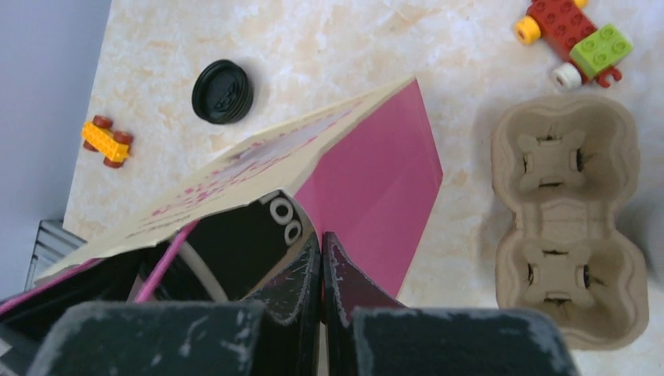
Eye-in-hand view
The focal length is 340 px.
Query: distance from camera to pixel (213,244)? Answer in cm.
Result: 22.2 cm
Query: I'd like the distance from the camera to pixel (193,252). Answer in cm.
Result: 21.2 cm
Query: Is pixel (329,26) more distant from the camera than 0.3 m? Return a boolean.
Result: True
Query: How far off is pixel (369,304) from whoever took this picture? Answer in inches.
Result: 2.9 in
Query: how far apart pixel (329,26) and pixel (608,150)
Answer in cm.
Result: 34.9 cm
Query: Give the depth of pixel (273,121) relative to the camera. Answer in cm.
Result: 48.2 cm
